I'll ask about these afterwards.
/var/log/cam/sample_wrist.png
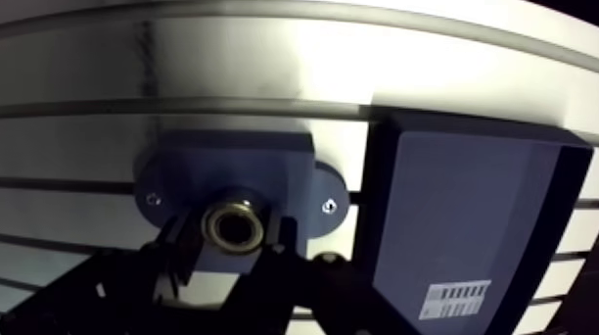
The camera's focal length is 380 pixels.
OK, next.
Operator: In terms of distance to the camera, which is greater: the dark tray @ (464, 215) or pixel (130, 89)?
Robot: the dark tray @ (464, 215)
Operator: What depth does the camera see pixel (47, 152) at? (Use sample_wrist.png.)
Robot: about 190mm
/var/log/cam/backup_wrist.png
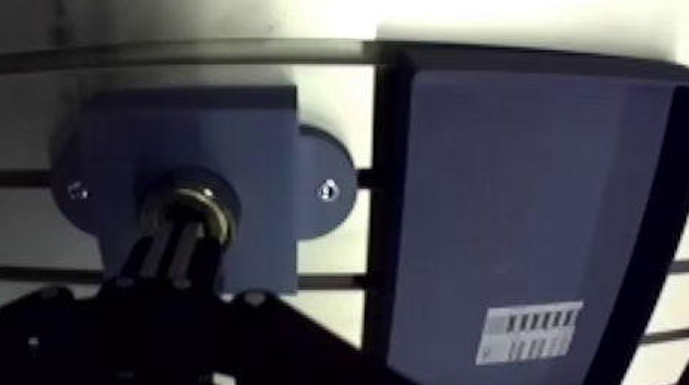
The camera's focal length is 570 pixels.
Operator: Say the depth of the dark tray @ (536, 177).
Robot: about 221mm
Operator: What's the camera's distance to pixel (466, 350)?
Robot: about 262mm
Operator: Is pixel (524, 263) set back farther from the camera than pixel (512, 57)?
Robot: yes
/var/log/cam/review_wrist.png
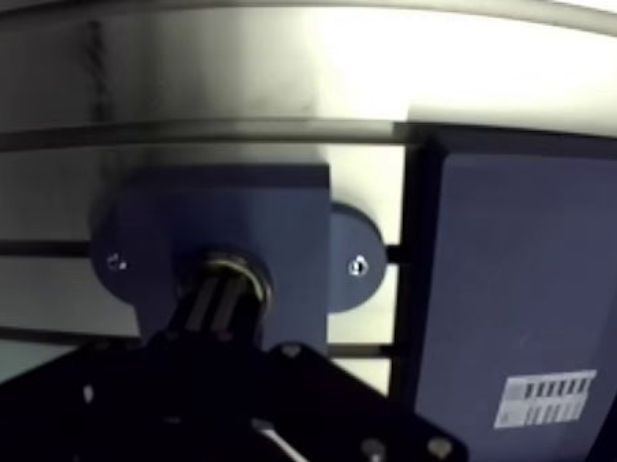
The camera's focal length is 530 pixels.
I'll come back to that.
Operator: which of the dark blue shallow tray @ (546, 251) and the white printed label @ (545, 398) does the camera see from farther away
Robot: the white printed label
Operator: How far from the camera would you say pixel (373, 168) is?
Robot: about 192mm
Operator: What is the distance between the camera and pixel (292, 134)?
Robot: about 192mm
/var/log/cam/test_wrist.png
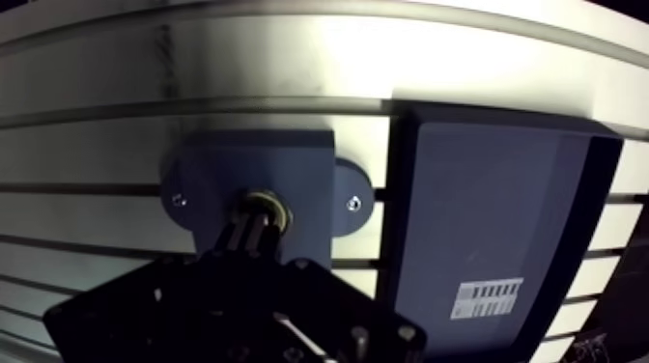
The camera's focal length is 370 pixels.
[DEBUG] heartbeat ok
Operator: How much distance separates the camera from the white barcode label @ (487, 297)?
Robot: about 236mm
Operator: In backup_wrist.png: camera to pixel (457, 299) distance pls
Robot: about 246mm
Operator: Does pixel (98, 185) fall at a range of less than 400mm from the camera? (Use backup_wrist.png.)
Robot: yes
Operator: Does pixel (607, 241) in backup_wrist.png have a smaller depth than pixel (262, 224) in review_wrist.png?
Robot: no
